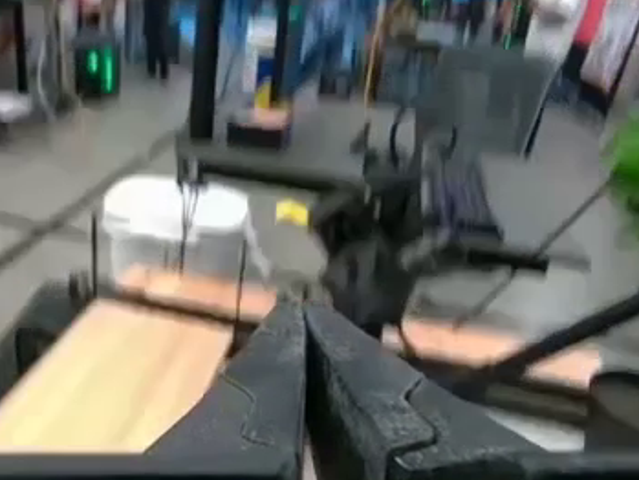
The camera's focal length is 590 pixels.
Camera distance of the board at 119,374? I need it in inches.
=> 25.8 inches
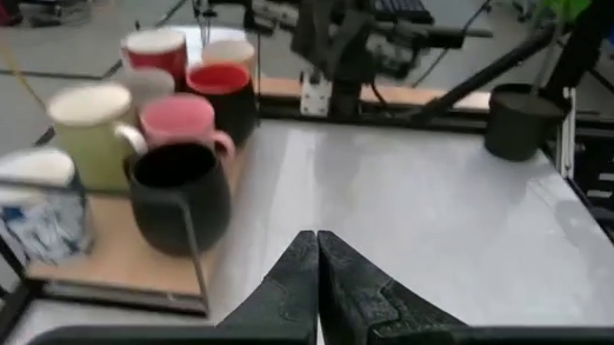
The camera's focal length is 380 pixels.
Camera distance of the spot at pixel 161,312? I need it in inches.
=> 16.1 inches
